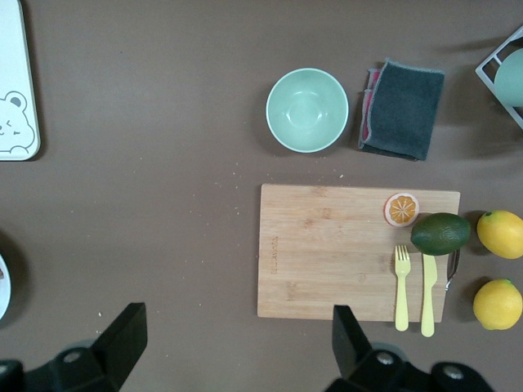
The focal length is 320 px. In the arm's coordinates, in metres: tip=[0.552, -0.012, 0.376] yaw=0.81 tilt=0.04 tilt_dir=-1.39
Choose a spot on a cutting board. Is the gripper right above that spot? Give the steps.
Cutting board: at (328, 240)
Spot straight below the gripper: (260, 200)
Gap right in the image: about 0.113 m
Gap up in the image: about -0.071 m
Image right, in the arm's axes = (cos(yaw), sin(yaw)) = (cos(0.81), sin(0.81)) = (0.689, 0.724)
Image up, in the arm's axes = (-sin(yaw), cos(yaw)) = (-0.724, 0.689)
Move = gap right * image right + gap up * image up = 0.113 * (0.689, 0.724) + (-0.071) * (-0.724, 0.689) = (0.129, 0.033) m
New position = tip + move = (0.552, -0.012) + (0.129, 0.033) = (0.681, 0.021) m
Distance to move = sqrt(0.129^2 + 0.033^2) = 0.133 m
Lined up (within 0.02 m)? 0.133 >= 0.02, so no
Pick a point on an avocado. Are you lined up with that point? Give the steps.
Avocado: at (438, 233)
Spot straight below the gripper: (260, 200)
Gap right in the image: about 0.266 m
Gap up in the image: about -0.043 m
Image right, in the arm's axes = (cos(yaw), sin(yaw)) = (cos(0.81), sin(0.81)) = (0.689, 0.724)
Image up, in the arm's axes = (-sin(yaw), cos(yaw)) = (-0.724, 0.689)
Move = gap right * image right + gap up * image up = 0.266 * (0.689, 0.724) + (-0.043) * (-0.724, 0.689) = (0.214, 0.163) m
New position = tip + move = (0.552, -0.012) + (0.214, 0.163) = (0.766, 0.151) m
Distance to move = sqrt(0.214^2 + 0.163^2) = 0.269 m
Lined up (within 0.02 m)? 0.269 >= 0.02, so no
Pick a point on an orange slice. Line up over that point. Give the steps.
Orange slice: at (402, 206)
Spot straight below the gripper: (260, 200)
Gap right in the image: about 0.232 m
Gap up in the image: about -0.011 m
Image right, in the arm's axes = (cos(yaw), sin(yaw)) = (cos(0.81), sin(0.81)) = (0.689, 0.724)
Image up, in the arm's axes = (-sin(yaw), cos(yaw)) = (-0.724, 0.689)
Move = gap right * image right + gap up * image up = 0.232 * (0.689, 0.724) + (-0.011) * (-0.724, 0.689) = (0.168, 0.160) m
New position = tip + move = (0.552, -0.012) + (0.168, 0.160) = (0.720, 0.148) m
Distance to move = sqrt(0.168^2 + 0.160^2) = 0.232 m
Lined up before the move (within 0.02 m)? 0.232 >= 0.02, so no
